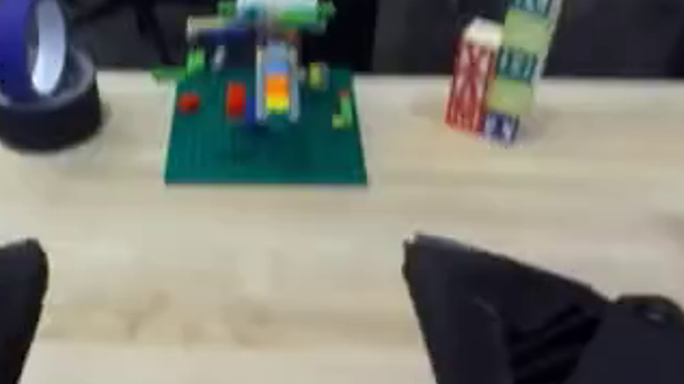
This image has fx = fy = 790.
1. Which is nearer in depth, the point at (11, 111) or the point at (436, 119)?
the point at (11, 111)
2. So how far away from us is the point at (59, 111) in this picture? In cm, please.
around 60.1 cm
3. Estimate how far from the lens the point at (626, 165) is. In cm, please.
around 66.8 cm
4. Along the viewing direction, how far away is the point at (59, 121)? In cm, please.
around 60.7 cm
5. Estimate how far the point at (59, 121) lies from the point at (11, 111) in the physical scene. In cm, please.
around 3.8 cm
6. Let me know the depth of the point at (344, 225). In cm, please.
around 59.0 cm
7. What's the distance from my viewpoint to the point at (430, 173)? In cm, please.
around 64.1 cm
